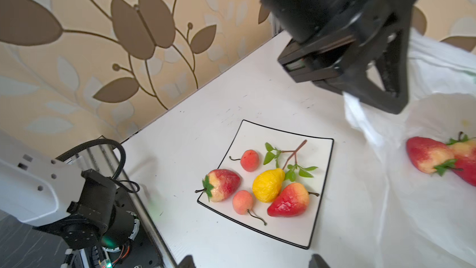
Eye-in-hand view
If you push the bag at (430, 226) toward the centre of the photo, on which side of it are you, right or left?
right
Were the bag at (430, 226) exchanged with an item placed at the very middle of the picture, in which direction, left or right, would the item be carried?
right
